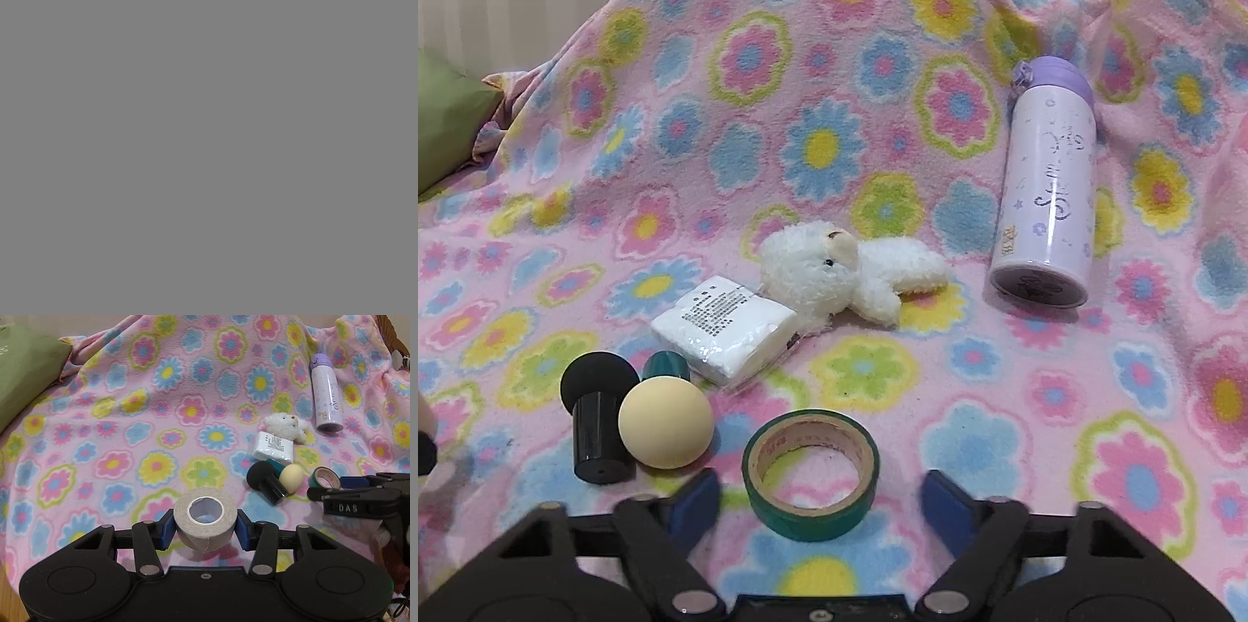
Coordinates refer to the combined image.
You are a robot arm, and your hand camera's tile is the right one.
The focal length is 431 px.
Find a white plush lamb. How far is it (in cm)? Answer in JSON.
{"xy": [841, 271], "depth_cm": 21.4}
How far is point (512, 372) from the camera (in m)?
0.211
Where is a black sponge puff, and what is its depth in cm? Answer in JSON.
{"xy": [597, 410], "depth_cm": 15.8}
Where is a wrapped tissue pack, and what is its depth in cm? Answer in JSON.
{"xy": [726, 326], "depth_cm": 19.4}
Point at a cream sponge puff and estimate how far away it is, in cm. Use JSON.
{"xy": [665, 424], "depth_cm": 15.4}
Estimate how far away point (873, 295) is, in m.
0.222
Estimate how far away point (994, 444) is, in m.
0.170
